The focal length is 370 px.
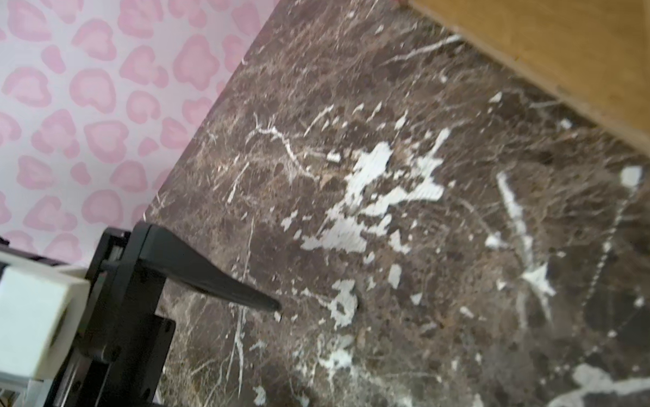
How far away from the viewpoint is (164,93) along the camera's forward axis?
2.223 ft

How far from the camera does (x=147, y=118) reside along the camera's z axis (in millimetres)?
670

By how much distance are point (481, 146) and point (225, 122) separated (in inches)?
17.33

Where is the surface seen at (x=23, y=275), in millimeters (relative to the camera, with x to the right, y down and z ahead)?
(-99, 22, 109)

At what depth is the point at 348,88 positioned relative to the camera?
0.390m

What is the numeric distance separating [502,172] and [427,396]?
0.414ft

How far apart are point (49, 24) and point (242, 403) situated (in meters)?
0.629

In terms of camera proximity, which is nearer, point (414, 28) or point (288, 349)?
point (288, 349)

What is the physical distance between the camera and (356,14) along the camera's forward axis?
1.511ft

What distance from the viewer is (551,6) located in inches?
9.45

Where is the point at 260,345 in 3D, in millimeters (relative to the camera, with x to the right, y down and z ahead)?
(-53, 106, 280)

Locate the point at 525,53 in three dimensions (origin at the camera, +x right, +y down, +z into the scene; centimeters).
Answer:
(11.5, -8.0, 23.4)

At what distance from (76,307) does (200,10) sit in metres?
0.675

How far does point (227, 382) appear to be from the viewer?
28.2cm

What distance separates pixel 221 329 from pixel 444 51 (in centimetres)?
29.3

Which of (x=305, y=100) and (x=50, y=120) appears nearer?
(x=305, y=100)

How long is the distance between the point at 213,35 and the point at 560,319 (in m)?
0.712

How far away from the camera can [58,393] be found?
162 millimetres

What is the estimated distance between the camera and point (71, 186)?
621 mm

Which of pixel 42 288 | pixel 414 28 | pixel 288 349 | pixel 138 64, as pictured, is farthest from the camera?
pixel 138 64

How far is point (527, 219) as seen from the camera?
203 millimetres

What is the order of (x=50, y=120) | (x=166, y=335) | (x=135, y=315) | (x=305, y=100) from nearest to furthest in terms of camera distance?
(x=135, y=315), (x=166, y=335), (x=305, y=100), (x=50, y=120)

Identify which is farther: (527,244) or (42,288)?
(527,244)
